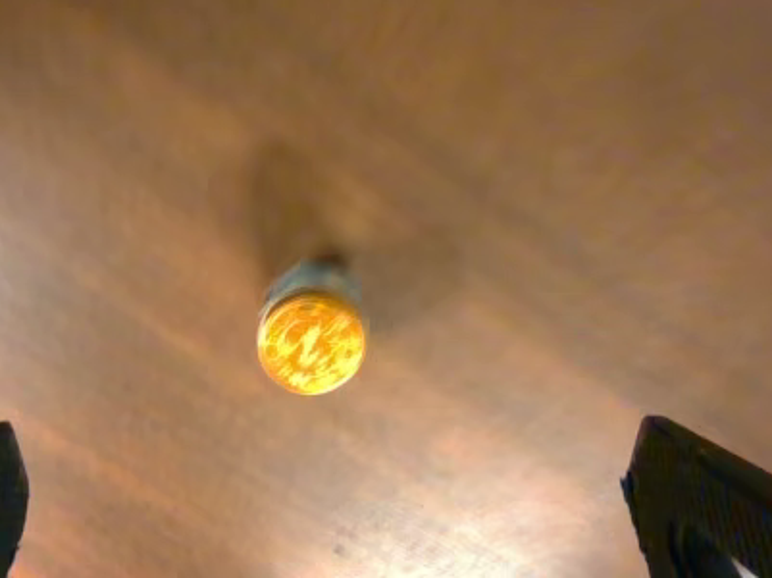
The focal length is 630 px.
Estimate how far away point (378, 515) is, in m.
0.314
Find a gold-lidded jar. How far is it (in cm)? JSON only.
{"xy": [312, 324], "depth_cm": 23.9}
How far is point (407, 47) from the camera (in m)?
0.279
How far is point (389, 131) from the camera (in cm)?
28.4
